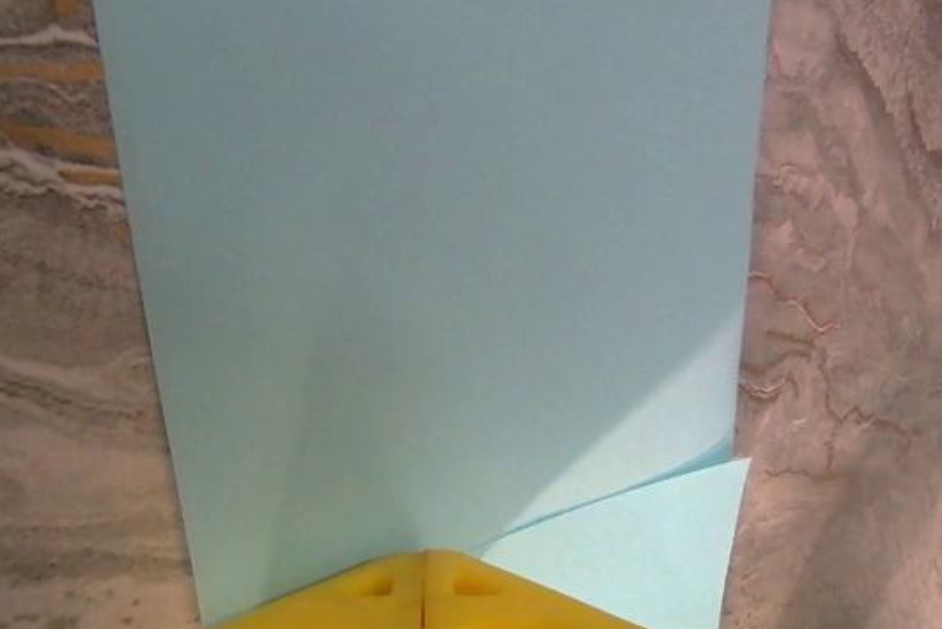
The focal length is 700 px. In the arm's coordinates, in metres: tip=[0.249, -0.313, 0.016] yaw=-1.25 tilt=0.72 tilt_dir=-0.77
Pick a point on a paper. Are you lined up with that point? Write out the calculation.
Paper: at (434, 222)
Going straight down, the gripper lands at: (409, 585)
Gap right in the image ≈ 0.003 m
Gap up in the image ≈ 0.048 m
Image right, in the arm's axes = (cos(yaw), sin(yaw)) = (cos(-1.25), sin(-1.25)) = (0.315, -0.949)
Image up, in the arm's axes = (-sin(yaw), cos(yaw)) = (0.949, 0.315)
Move = gap right × image right + gap up × image up = 0.003 × (0.315, -0.949) + 0.048 × (0.949, 0.315) = (0.046, 0.012) m
New position = tip + move = (0.249, -0.313) + (0.046, 0.012) = (0.295, -0.301) m
Distance to move = √(0.046² + 0.012²) = 0.048 m
Lined up (within 0.02 m)? 0.048 ≥ 0.02, so no
